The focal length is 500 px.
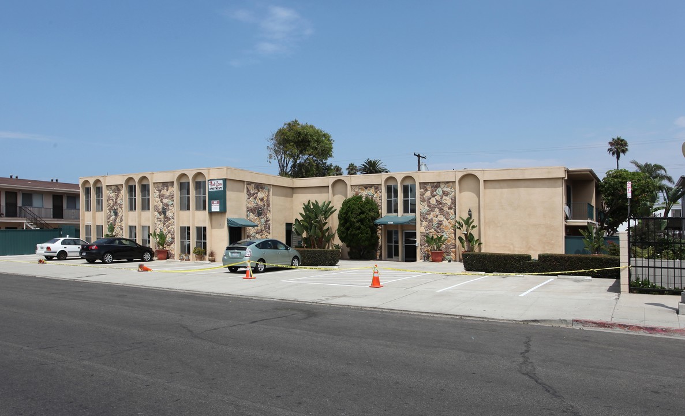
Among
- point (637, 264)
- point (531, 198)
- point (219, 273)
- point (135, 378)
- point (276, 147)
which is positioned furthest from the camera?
point (276, 147)

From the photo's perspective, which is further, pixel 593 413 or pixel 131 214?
pixel 131 214

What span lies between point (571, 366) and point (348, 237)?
23558mm

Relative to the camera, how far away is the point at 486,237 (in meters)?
28.5

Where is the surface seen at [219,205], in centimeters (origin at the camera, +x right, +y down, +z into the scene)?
(-714, -12, 2923)

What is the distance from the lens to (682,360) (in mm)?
7723

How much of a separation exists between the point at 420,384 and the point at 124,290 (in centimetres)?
1310

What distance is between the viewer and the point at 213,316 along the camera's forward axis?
452 inches

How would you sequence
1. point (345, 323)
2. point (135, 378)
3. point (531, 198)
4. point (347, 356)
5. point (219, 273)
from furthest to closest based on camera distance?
point (531, 198)
point (219, 273)
point (345, 323)
point (347, 356)
point (135, 378)

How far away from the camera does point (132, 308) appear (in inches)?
491

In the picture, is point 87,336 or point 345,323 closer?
point 87,336

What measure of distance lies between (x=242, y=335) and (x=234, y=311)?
3196mm

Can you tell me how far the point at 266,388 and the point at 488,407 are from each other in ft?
8.52

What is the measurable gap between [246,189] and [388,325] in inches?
851

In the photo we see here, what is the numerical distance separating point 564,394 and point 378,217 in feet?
83.6

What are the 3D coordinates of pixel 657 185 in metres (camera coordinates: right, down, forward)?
(24.79, -1.79, 39.59)

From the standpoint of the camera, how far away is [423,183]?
99.7 feet

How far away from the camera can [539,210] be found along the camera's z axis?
27.2m

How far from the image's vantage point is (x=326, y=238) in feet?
105

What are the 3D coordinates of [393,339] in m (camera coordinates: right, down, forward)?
(0.92, 2.38, 9.11)

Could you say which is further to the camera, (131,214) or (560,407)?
(131,214)

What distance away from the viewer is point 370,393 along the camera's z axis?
19.7ft

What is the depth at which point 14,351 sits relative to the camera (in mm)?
7965
